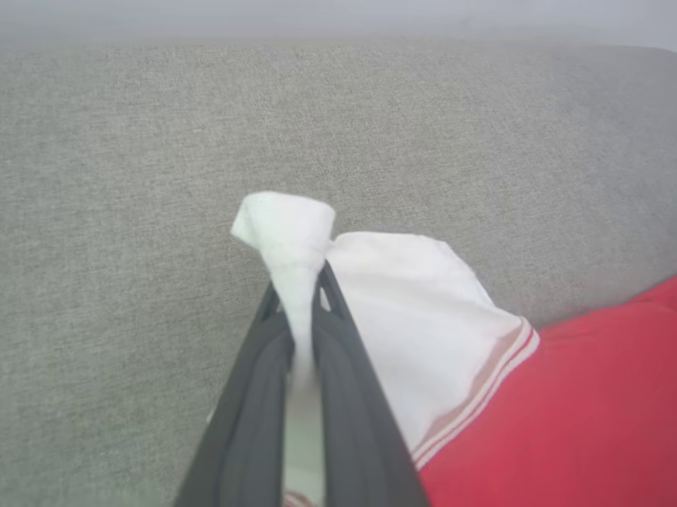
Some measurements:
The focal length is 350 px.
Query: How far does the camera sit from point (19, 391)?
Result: 0.13 m
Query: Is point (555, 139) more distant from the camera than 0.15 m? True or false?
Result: true
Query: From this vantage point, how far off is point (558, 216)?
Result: 0.25 m
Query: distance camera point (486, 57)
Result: 0.31 m
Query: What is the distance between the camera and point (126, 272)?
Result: 0.16 m
